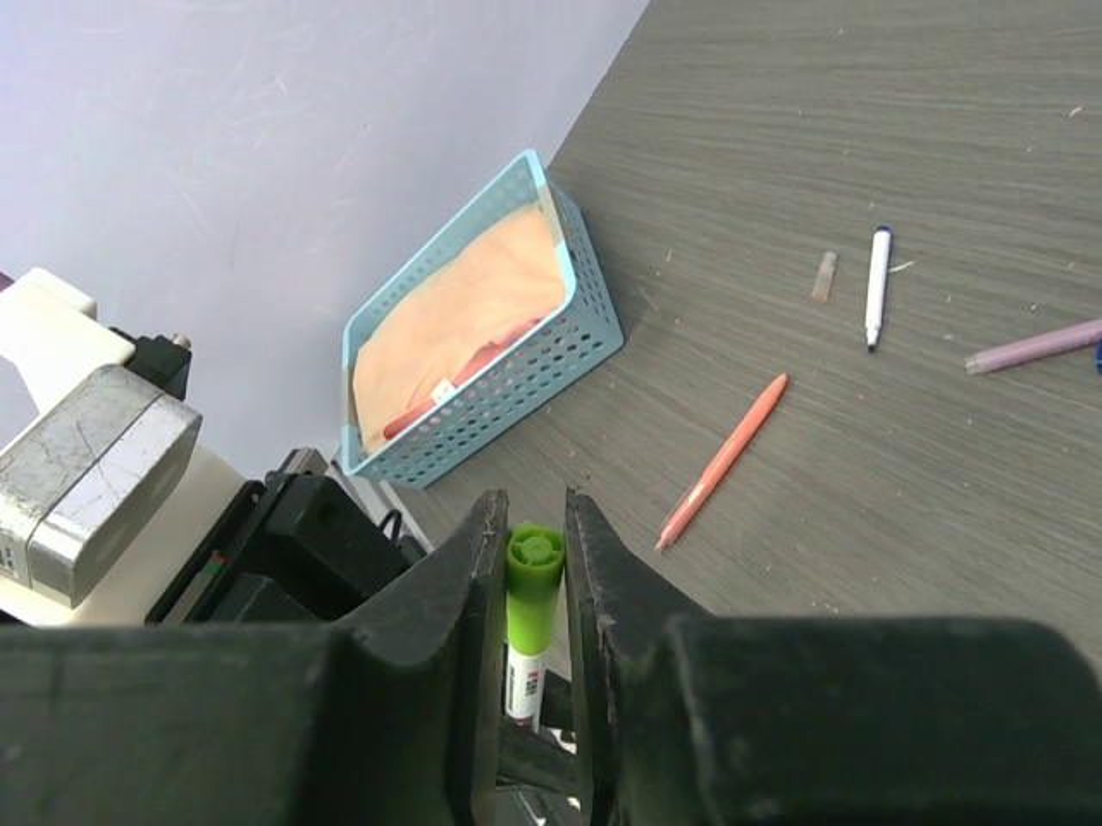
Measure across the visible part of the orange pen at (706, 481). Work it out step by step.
Physical size ≈ 14.3 cm
Endpoints: (656, 549), (785, 377)
Size in pixels = √((785 - 656)² + (549 - 377)²) = 215 px
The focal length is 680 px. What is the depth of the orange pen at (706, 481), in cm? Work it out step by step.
Depth = focal length × physical size / size in pixels = 680 × 14.3 / 215 = 45.2 cm
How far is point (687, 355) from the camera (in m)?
0.51
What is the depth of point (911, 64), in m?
0.46
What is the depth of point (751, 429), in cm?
44.3
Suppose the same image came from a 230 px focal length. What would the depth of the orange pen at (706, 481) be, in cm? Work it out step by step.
Depth = focal length × physical size / size in pixels = 230 × 14.3 / 215 = 15.3 cm
